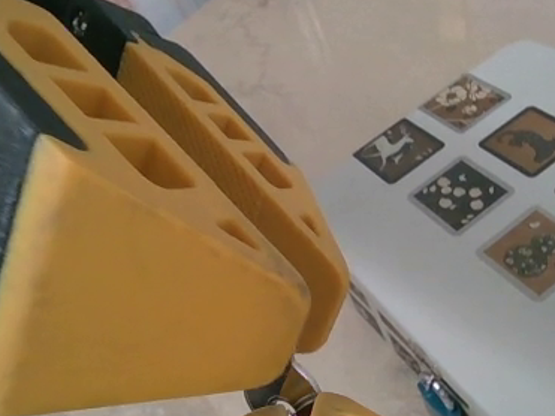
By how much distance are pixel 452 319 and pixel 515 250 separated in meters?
0.04

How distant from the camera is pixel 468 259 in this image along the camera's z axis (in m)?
0.26

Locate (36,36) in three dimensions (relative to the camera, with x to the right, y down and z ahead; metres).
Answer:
(-0.034, -0.024, 0.085)

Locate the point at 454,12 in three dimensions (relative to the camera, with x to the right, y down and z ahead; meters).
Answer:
(0.164, -0.181, 0.543)

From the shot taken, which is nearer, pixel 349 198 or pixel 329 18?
pixel 349 198

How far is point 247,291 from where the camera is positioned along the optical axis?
75 millimetres

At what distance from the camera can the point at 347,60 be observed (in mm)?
552

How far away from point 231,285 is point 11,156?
2.9cm

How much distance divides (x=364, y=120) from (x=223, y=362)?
42.7 cm

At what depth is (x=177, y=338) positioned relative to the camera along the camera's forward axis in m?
0.07

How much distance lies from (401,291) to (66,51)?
0.686 ft

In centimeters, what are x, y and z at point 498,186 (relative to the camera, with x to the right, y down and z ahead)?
(10.9, -1.1, 28.5)

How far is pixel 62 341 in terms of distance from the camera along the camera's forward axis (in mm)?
68

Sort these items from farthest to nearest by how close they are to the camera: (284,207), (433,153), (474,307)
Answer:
(433,153)
(474,307)
(284,207)

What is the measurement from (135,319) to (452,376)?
0.19 meters

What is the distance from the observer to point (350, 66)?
0.54m

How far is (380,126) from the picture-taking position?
1.556ft

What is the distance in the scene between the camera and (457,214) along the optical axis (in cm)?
28.3

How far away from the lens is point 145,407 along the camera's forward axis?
0.38 m

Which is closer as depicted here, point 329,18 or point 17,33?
point 17,33

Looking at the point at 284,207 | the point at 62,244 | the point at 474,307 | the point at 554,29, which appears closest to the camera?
the point at 62,244

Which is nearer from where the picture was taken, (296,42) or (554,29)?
(554,29)
